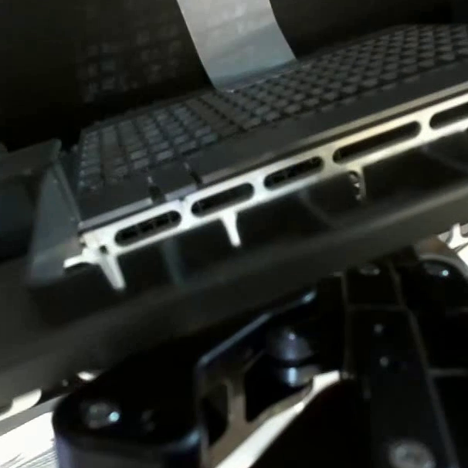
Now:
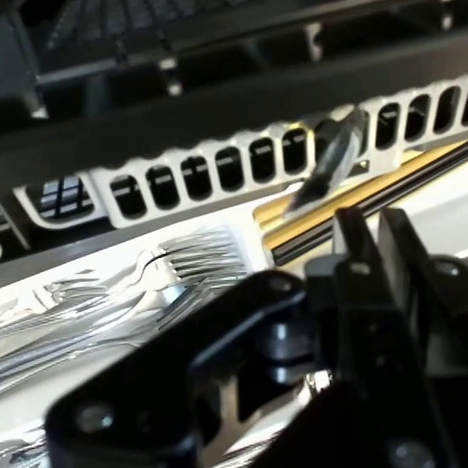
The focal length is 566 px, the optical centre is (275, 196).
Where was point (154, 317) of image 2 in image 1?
hidden
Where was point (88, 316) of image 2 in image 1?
hidden
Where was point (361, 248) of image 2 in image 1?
moved
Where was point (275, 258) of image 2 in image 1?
hidden
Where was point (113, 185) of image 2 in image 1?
hidden
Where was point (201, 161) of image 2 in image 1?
hidden
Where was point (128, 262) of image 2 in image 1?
hidden
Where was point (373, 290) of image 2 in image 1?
on the gripper
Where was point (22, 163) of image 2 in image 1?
[117, 337]
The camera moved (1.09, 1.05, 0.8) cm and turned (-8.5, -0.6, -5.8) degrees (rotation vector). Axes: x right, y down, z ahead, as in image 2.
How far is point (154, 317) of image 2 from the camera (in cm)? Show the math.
In image 1: hidden, so can't triangulate
Estimated depth ≈ 37.8 cm
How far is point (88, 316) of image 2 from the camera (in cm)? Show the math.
In image 1: hidden, so can't triangulate
Estimated depth ≈ 36.5 cm
